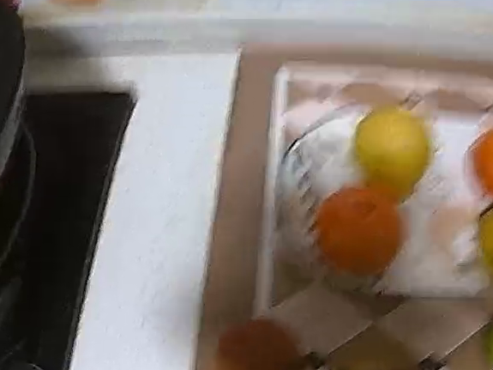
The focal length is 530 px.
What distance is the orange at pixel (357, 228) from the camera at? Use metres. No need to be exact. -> Looks like 0.34m.
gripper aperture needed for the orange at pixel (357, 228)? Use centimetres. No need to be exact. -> Just about 6cm.
